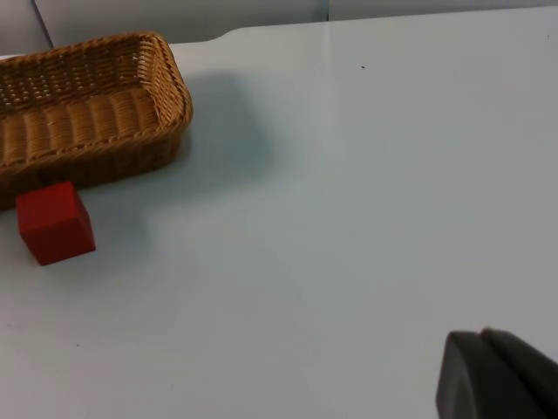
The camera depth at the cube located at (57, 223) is 18.0 in.
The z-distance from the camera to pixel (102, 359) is 16.8 in.
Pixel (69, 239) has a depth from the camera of 18.7 in.
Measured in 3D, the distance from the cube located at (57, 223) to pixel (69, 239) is 0.9 in.
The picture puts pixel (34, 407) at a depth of 15.9 in.
